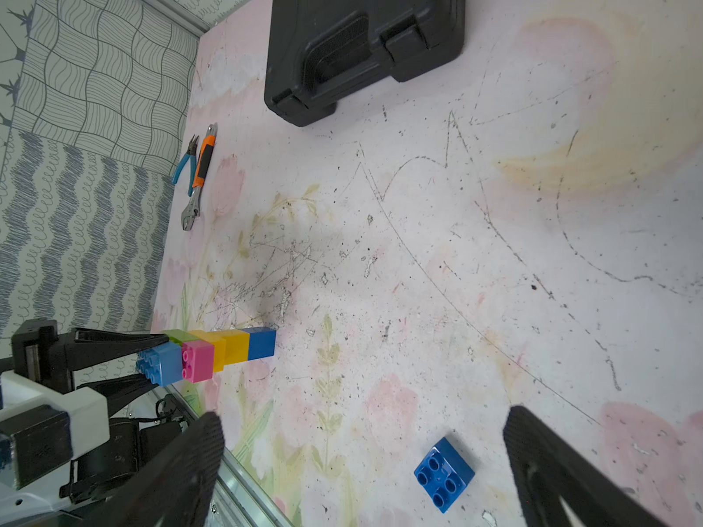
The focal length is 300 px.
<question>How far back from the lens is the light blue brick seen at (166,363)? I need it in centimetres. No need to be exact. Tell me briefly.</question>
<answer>29 centimetres from the camera.</answer>
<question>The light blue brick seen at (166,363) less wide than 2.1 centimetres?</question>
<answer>no</answer>
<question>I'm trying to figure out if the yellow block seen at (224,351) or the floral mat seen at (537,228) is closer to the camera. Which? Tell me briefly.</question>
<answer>The floral mat, I think.</answer>
